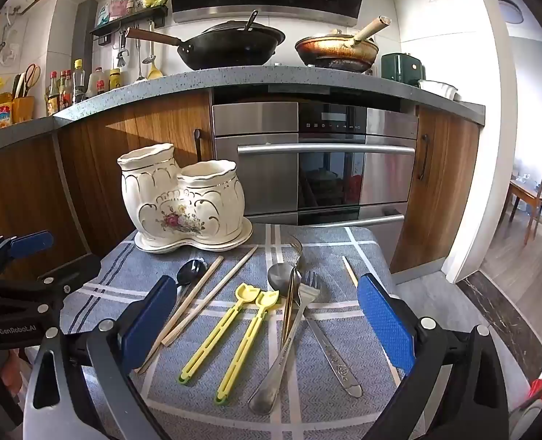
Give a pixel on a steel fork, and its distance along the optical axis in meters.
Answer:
(293, 336), 0.194 meters

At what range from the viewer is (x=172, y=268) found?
0.283 meters

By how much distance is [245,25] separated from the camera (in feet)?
1.514

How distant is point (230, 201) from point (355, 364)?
0.754ft

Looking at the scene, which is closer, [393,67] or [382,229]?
[382,229]

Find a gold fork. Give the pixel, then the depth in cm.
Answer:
(293, 273), 26.2 cm

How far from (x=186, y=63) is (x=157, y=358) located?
82.3cm

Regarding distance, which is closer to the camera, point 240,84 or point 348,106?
point 240,84

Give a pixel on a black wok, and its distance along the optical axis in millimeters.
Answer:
(230, 50), 527 millimeters

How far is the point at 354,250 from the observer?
0.310 meters

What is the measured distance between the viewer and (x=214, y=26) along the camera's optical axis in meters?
0.490

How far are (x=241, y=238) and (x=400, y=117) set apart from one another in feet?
1.856

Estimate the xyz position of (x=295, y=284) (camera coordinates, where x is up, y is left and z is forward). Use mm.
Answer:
(-74, -28, 249)

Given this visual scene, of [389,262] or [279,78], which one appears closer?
[279,78]

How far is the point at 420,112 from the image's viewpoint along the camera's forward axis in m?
0.517

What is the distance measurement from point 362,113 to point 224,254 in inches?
19.16

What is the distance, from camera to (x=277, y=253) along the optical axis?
0.315 m

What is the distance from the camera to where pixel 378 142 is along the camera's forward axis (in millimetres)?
547

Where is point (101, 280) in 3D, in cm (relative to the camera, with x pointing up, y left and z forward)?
(-9.0, 24.4, 24.8)

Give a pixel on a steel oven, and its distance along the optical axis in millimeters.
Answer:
[318,167], 559 millimeters

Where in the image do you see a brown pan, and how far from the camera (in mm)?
[336, 51], 566 mm

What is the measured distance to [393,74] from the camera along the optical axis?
81.2 cm

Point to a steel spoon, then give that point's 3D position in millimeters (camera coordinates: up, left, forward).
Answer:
[331, 352], at (-121, -55, 174)
